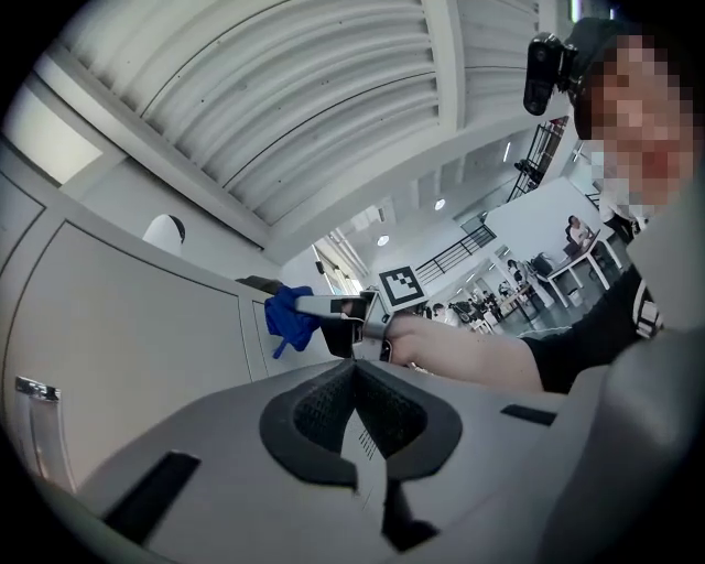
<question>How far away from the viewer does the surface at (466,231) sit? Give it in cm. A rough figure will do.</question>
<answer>603 cm</answer>
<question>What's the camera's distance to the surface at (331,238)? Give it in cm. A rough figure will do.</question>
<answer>450 cm</answer>
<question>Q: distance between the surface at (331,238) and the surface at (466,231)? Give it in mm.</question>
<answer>5620 mm</answer>
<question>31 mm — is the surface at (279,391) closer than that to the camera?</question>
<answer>no</answer>
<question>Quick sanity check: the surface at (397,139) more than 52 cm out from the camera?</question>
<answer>yes</answer>
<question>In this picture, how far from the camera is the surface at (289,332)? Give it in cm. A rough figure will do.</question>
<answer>22 cm</answer>
